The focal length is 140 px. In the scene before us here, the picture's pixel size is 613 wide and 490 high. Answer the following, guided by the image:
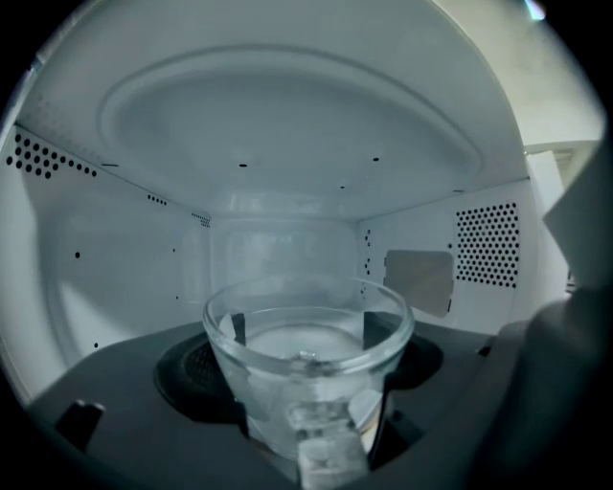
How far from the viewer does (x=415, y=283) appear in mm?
155

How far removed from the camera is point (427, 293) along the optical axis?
0.136 m

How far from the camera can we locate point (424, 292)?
5.52 inches

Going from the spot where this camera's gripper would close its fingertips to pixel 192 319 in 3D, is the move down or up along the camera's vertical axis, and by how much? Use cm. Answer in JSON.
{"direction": "down", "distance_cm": 5.8}

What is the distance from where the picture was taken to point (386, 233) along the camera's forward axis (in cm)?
21.1

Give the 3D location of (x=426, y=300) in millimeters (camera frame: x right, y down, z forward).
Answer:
(144, 67, 136)

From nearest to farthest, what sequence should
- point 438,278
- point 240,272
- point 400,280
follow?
point 438,278, point 400,280, point 240,272

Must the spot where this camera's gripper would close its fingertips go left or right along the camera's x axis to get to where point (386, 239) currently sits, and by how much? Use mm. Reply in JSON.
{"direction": "right", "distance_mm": 120}

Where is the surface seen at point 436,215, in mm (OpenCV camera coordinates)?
(146, -33, 127)

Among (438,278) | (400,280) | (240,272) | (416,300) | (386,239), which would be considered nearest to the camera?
(438,278)

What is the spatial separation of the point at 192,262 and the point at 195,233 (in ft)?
0.148

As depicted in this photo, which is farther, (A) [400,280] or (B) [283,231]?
(B) [283,231]

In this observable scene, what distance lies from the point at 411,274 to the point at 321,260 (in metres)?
0.156

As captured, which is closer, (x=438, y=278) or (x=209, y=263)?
(x=438, y=278)

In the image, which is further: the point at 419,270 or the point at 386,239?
the point at 386,239

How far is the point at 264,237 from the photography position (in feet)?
0.829

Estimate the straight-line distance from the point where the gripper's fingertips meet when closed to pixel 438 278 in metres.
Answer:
0.140

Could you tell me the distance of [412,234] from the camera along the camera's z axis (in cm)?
16.3

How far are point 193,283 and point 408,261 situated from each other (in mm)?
311

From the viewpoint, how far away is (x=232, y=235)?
24.0 cm

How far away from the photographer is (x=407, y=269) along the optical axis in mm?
170

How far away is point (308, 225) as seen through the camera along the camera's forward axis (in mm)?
268

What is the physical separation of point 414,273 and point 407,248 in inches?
1.35

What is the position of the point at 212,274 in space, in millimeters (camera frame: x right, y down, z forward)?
(-169, 53, 234)

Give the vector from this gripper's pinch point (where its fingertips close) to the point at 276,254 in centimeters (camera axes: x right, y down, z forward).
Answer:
(-6.1, -3.7, 14.8)

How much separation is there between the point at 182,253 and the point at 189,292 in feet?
0.194

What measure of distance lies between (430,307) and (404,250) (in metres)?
0.081
